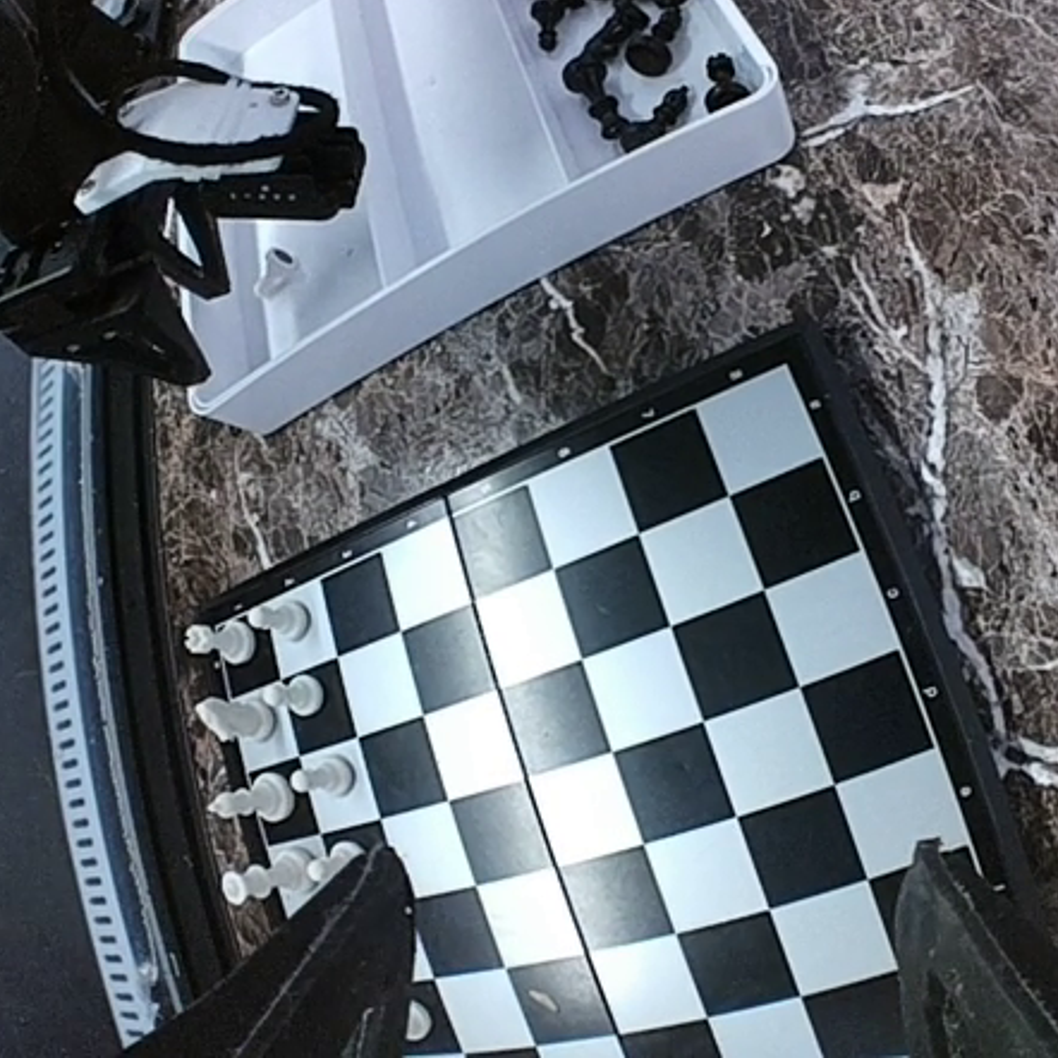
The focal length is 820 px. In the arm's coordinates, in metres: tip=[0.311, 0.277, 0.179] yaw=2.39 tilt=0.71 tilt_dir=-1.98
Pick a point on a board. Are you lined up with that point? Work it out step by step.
Board: at (645, 709)
Spot straight below the gripper: (797, 763)
Offset right in the image ≈ -0.048 m
Offset up in the image ≈ 0.016 m
Image right, in the arm's axes = (cos(yaw), sin(yaw)) = (cos(2.39), sin(2.39)) = (-0.731, 0.683)
Image up, in the arm's axes = (-sin(yaw), cos(yaw)) = (-0.683, -0.731)
Move = offset right × image right + offset up × image up = -0.048 × (-0.731, 0.683) + 0.016 × (-0.683, -0.731) = (0.024, -0.044) m
Goal = tip + move = (0.311, 0.277) + (0.024, -0.044) = (0.335, 0.233) m
Length of the move = √(0.024² + (-0.044)²) = 0.050 m
Lined up (within 0.02 m)? 0.050 ≥ 0.02, so no
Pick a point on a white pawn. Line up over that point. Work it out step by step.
White pawn: at (269, 795)
Spot straight below the gripper: (797, 763)
Offset right in the image ≈ -0.197 m
Offset up in the image ≈ -0.025 m
Image right, in the arm's axes = (cos(yaw), sin(yaw)) = (cos(2.39), sin(2.39)) = (-0.731, 0.683)
Image up, in the arm's axes = (-sin(yaw), cos(yaw)) = (-0.683, -0.731)
Move = offset right × image right + offset up × image up = -0.197 × (-0.731, 0.683) + (-0.025) × (-0.683, -0.731) = (0.161, -0.116) m
Goal = tip + move = (0.311, 0.277) + (0.161, -0.116) = (0.472, 0.161) m
Length of the move = √(0.161² + (-0.116)²) = 0.198 m
Lined up already (within 0.02 m)? 0.198 ≥ 0.02, so no
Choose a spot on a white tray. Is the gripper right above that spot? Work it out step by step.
White tray: at (396, 15)
Spot straight below the gripper: (797, 763)
Offset right in the image ≈ -0.188 m
Offset up in the image ≈ 0.355 m
Image right, in the arm's axes = (cos(yaw), sin(yaw)) = (cos(2.39), sin(2.39)) = (-0.731, 0.683)
Image up, in the arm's axes = (-sin(yaw), cos(yaw)) = (-0.683, -0.731)
Move = offset right × image right + offset up × image up = -0.188 × (-0.731, 0.683) + 0.355 × (-0.683, -0.731) = (-0.105, -0.388) m
Goal = tip + move = (0.311, 0.277) + (-0.105, -0.388) = (0.206, -0.111) m
Length of the move = √((-0.105)² + (-0.388)²) = 0.402 m
Lined up (within 0.02 m)? 0.402 ≥ 0.02, so no
